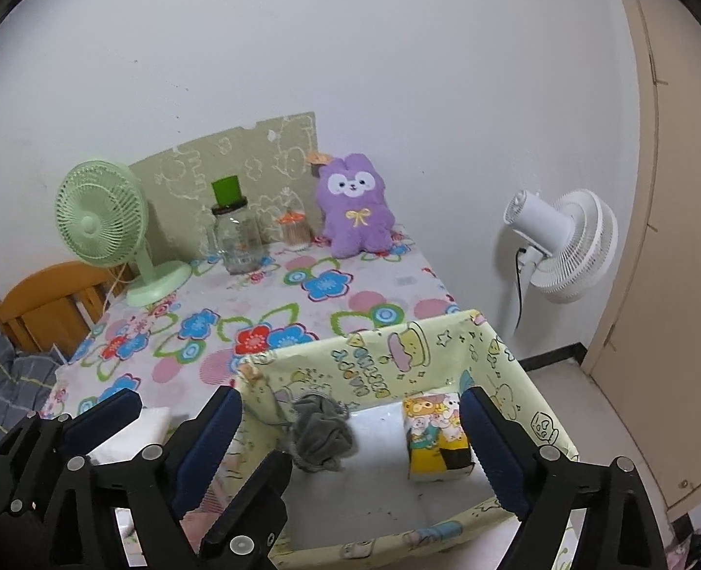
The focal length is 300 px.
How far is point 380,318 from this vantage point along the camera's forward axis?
396 millimetres

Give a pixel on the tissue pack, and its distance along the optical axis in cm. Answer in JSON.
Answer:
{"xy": [438, 432], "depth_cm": 20.4}

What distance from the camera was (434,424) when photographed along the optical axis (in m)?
0.21

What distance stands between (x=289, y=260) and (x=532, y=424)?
511 millimetres

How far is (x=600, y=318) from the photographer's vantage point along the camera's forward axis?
0.92m

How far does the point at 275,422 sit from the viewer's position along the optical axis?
21.6cm

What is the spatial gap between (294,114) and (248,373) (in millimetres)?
550

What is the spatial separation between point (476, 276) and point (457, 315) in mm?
632

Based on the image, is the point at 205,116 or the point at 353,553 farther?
the point at 205,116

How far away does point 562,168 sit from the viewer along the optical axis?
25.56 inches

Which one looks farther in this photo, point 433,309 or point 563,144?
point 563,144

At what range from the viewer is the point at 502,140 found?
0.61 meters

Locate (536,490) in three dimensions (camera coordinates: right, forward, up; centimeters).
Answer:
(4.9, 5.3, -5.2)

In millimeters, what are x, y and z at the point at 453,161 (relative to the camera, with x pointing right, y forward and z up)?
(239, 634, 292)

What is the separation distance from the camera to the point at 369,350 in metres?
0.23

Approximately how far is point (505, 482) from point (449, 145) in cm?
69.5

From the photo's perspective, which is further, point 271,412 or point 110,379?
point 110,379

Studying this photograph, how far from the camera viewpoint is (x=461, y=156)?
630mm
